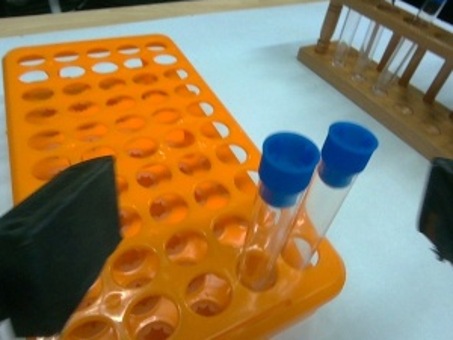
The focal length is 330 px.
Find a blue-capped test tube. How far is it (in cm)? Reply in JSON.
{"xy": [290, 156], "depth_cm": 9.3}
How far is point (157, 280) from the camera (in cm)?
13.0
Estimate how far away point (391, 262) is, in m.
0.207
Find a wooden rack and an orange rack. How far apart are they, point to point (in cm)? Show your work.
Wooden rack: pixel (431, 126), depth ≈ 29.6 cm
Orange rack: pixel (110, 95), depth ≈ 21.2 cm
Gap across the image ≈ 25.7 cm
Depth gap = 29.6 - 21.2 = 8.4 cm
Total distance = sqrt(gap across the image^2 + depth gap^2) = sqrt(25.7^2 + 8.4^2) = 27.0 cm
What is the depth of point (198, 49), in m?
0.373
